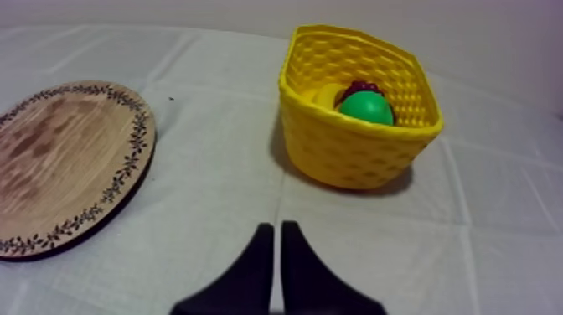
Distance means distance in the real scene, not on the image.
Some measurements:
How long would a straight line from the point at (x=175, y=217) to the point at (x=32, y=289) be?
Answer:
17.0 centimetres
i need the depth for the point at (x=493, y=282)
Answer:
29.6 centimetres
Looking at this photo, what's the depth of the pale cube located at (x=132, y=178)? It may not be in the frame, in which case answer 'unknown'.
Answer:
unknown
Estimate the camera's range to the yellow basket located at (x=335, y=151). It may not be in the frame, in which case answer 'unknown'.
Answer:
31.5 centimetres
